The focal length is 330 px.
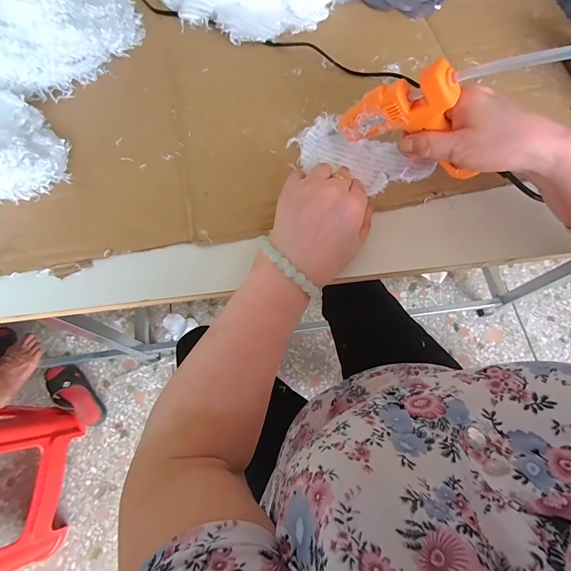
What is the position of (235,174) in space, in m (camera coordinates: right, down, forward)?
(-0.054, -0.120, 0.356)

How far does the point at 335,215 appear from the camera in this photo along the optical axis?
273mm

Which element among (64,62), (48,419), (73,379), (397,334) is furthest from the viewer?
(73,379)

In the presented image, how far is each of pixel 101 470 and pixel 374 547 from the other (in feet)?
3.72

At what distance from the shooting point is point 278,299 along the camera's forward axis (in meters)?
0.27

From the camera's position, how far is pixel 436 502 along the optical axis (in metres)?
0.16

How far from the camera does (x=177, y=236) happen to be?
33.3 centimetres

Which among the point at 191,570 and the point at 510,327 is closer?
the point at 191,570

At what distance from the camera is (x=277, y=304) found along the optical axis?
0.27 meters

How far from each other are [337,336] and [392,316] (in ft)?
0.32

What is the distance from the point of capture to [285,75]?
0.41 metres

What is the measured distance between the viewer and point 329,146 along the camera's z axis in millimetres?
370

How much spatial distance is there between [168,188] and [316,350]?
2.788 feet

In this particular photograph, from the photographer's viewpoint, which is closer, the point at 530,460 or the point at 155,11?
the point at 530,460

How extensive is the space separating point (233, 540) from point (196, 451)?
0.07m

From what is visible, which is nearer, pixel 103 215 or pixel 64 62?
pixel 103 215

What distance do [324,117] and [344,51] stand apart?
0.13 m

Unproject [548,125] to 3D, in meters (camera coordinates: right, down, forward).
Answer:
(0.208, -0.127, 0.261)

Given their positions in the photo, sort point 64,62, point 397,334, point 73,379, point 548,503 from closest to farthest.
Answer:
point 548,503, point 64,62, point 397,334, point 73,379

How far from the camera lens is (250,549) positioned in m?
0.17

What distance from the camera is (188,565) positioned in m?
0.16

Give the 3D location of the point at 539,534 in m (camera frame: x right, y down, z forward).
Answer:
(0.114, 0.111, 0.148)

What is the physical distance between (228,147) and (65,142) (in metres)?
0.17
